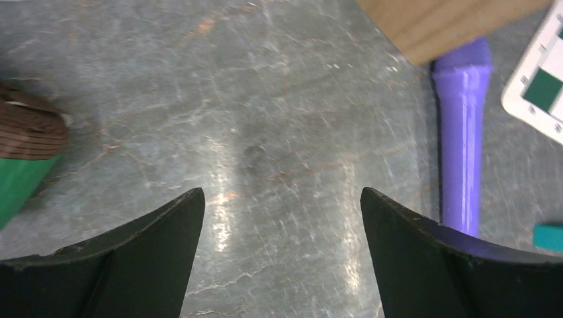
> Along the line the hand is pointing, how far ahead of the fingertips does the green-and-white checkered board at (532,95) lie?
about 16.5 cm
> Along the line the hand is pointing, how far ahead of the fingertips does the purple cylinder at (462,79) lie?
about 13.7 cm
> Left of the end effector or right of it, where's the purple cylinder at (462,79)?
right
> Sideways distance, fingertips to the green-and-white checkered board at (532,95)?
right by 26.6 cm
